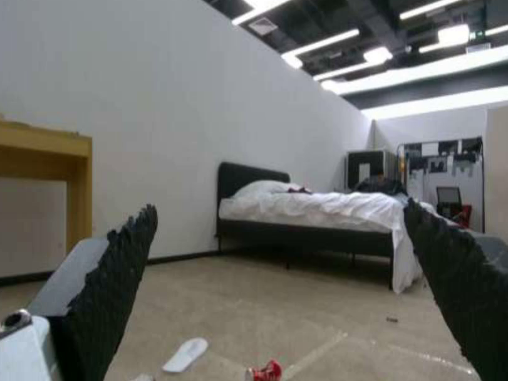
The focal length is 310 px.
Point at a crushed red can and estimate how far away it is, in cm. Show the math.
Position in the image: (264, 374)
Endpoints: (245, 379), (282, 371)
Size in pixels = √((282 − 245)² + (379 − 371)²) = 38 px
Actual size ≈ 13.1 cm
Distance = focal length × actual size ÷ size in pixels = 310 × 13.1 ÷ 38 = 106.9 cm
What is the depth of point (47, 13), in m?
2.161
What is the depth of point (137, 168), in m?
2.732
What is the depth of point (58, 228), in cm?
228.6
